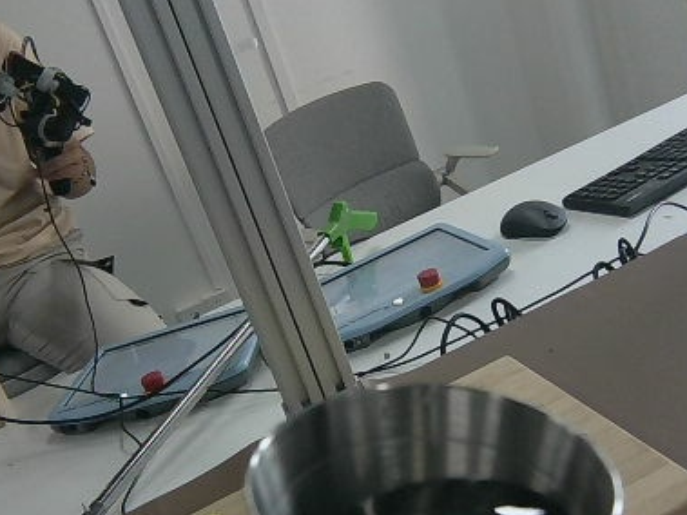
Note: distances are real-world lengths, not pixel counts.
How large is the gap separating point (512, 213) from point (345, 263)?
0.269 m

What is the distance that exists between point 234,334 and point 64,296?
1.681 feet

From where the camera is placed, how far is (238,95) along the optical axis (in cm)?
63.1

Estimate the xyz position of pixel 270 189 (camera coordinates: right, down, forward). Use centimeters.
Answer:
(-5.6, -5.2, 65.4)

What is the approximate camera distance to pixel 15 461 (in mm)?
1123

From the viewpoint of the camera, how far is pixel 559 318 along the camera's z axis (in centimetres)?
75.8

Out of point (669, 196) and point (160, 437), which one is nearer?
point (160, 437)

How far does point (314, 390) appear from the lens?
702mm

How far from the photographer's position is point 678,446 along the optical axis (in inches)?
21.35

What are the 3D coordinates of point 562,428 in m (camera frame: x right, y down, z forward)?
(0.072, 0.056, 0.274)

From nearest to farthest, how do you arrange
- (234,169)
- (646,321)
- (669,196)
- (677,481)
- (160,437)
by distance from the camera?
(677,481), (234,169), (646,321), (160,437), (669,196)

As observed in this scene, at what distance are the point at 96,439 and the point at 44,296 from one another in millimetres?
531

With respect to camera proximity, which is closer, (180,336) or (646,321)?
(646,321)

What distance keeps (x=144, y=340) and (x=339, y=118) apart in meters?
1.143

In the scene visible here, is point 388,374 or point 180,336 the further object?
point 180,336

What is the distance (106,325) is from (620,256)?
0.930 m

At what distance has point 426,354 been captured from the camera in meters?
0.999

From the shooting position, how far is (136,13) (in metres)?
0.600

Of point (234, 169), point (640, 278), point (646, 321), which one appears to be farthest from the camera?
point (640, 278)

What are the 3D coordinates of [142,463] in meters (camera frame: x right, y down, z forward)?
(-0.225, 0.231, 0.941)

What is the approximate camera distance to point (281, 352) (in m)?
0.690

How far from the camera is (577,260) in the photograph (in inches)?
43.76

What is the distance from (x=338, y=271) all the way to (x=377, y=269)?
0.075m
